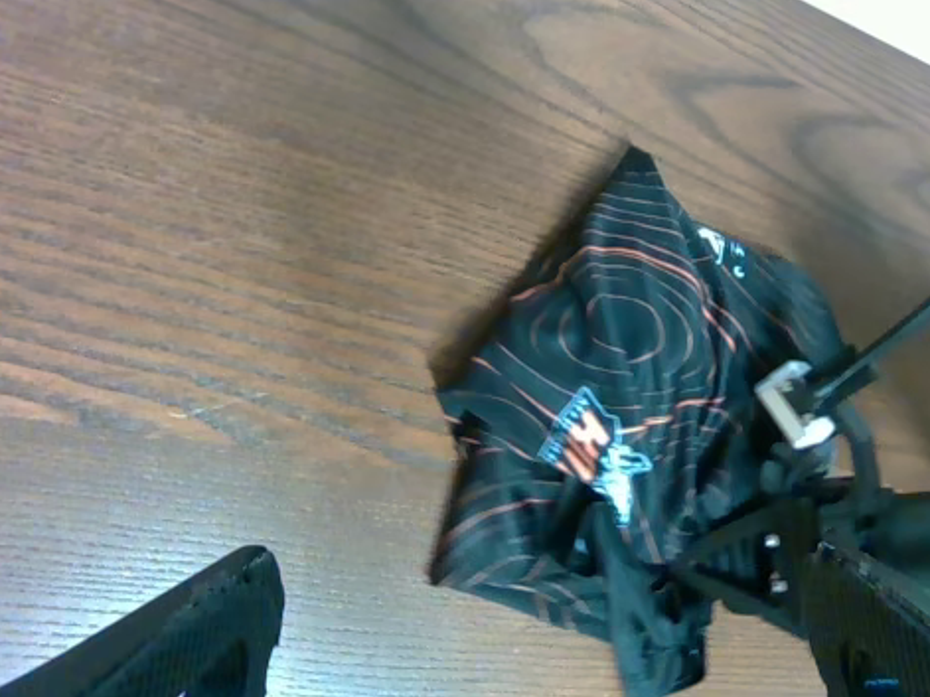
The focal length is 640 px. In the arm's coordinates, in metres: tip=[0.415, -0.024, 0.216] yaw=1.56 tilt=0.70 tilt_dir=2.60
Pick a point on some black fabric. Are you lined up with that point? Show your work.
Black fabric: pixel (615, 437)
Where the gripper would land if lowered vertically: (351, 480)
Gap right in the image ≈ 0.122 m
Gap up in the image ≈ 0.022 m
Image right, in the arm's axes = (cos(yaw), sin(yaw)) = (cos(1.56), sin(1.56)) = (0.011, 1.000)
Image up, in the arm's axes = (-sin(yaw), cos(yaw)) = (-1.000, 0.011)
Move = gap right × image right + gap up × image up = 0.122 × (0.011, 1.000) + 0.022 × (-1.000, 0.011) = (-0.021, 0.122) m
Goal = tip + move = (0.415, -0.024) + (-0.021, 0.122) = (0.394, 0.098) m
Length of the move = √((-0.021)² + 0.122²) = 0.124 m
Lined up (within 0.02 m)? 0.124 ≥ 0.02, so no
